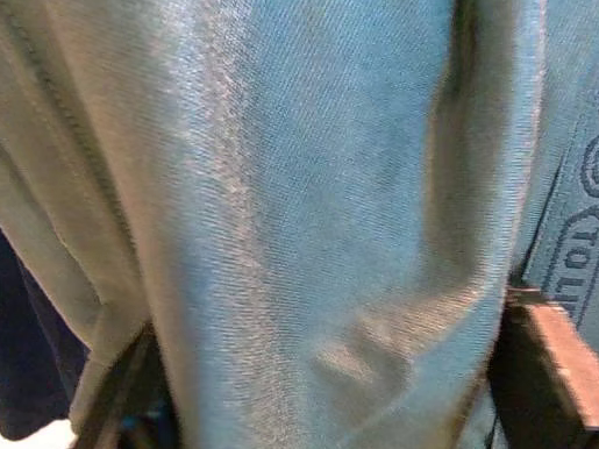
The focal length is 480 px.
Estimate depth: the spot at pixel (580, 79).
roughly 83 mm
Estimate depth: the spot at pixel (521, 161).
roughly 73 mm
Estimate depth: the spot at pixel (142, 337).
roughly 82 mm
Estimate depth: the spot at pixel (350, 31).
roughly 72 mm
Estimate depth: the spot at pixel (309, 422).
roughly 84 mm
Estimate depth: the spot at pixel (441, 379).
roughly 90 mm
